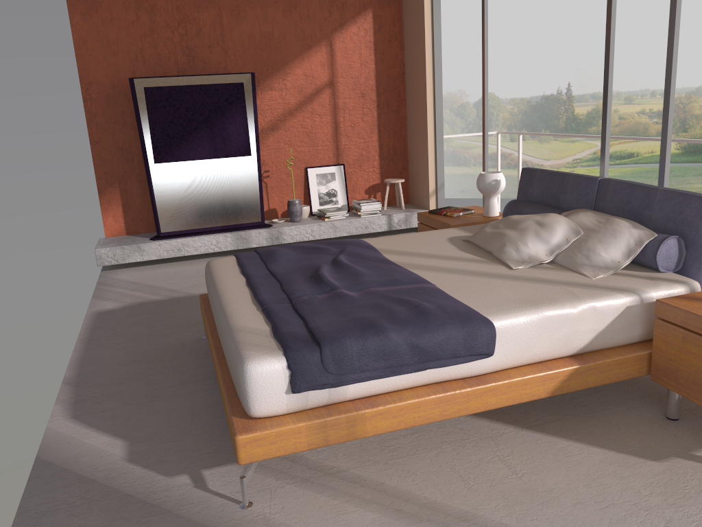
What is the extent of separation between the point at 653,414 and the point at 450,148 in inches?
846

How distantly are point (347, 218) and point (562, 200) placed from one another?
3038mm

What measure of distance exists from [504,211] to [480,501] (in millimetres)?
2470

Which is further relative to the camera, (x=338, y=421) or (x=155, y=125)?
(x=155, y=125)

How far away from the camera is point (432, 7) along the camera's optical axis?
6344 millimetres

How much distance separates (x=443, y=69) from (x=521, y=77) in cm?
290

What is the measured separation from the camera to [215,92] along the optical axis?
6074 millimetres

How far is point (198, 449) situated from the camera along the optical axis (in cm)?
277

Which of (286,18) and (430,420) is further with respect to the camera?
(286,18)

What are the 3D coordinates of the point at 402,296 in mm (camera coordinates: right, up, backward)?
(238, -155, -2836)

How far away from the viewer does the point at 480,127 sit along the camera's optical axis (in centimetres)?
2290

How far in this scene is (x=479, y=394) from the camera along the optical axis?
8.40 ft

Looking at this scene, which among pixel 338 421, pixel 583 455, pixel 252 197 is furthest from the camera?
pixel 252 197

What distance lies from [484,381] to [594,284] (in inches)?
31.7

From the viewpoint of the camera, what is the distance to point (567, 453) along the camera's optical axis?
2571 millimetres

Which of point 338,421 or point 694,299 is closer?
point 338,421

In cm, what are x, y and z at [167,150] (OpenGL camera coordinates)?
(-182, 112, -603)

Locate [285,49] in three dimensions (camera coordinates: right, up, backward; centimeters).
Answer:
(-71, 231, -657)

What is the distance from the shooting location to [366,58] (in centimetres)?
685

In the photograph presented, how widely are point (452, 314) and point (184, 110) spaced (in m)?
4.36

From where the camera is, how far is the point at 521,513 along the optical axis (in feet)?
7.28

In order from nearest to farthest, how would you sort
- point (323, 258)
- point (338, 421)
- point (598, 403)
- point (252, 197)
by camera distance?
point (338, 421) < point (598, 403) < point (323, 258) < point (252, 197)

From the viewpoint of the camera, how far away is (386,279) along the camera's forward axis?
3145 mm
